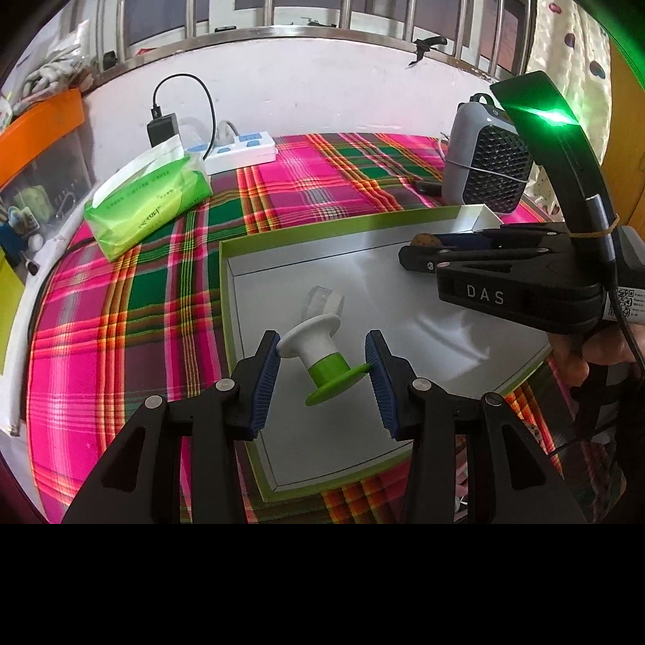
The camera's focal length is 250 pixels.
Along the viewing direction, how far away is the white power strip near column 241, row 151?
About 11.3 inches
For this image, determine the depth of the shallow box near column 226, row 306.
About 4.9 inches
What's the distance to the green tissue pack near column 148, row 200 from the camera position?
About 7.6 inches
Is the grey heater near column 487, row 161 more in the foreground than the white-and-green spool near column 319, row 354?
Nope
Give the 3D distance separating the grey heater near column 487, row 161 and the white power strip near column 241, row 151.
About 11.6 inches
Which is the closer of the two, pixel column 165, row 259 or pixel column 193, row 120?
Pixel column 165, row 259
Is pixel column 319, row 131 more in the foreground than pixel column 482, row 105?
Nope
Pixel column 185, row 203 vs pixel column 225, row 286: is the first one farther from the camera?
Yep
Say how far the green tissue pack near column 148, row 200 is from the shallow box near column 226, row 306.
About 6.5 inches
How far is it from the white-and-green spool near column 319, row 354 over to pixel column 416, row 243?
About 4.7 inches
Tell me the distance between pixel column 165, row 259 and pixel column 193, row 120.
About 12.8 inches
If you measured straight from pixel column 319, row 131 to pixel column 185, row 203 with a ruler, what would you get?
About 13.1 inches
